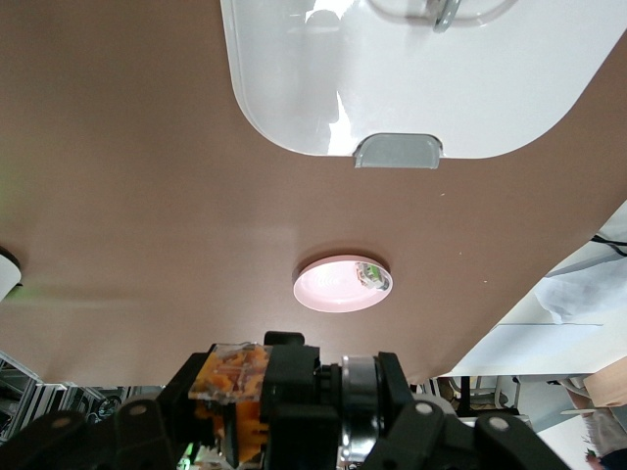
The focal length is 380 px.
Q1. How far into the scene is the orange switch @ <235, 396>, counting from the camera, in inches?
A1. Around 4.7 in.

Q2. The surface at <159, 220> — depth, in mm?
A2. The camera is 552 mm from the surface at <159, 220>.

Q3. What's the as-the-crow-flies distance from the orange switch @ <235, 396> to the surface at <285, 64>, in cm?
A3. That's roughly 18.9 cm.

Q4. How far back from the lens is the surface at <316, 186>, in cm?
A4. 51.6 cm.

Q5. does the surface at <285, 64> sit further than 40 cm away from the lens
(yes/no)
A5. No.

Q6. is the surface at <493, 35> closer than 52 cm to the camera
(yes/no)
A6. Yes.

